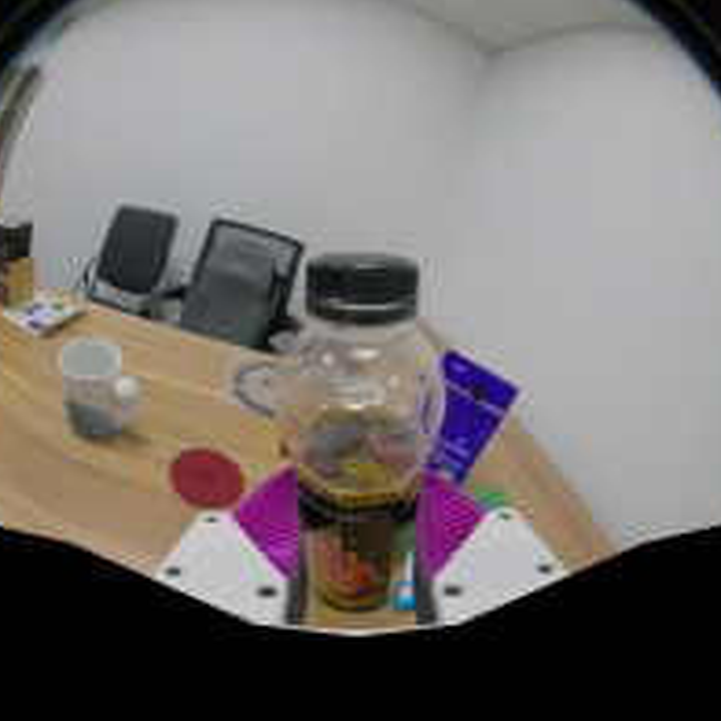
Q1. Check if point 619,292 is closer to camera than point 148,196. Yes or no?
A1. Yes

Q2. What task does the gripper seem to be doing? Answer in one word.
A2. Grasping

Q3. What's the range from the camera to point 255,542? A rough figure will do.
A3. Approx. 3 inches

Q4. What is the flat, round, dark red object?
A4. A coaster or round mat

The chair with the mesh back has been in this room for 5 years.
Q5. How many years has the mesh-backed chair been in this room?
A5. It has been in this room for 5 years.

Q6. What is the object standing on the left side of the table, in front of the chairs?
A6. A mug

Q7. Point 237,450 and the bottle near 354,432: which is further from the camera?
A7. Point 237,450

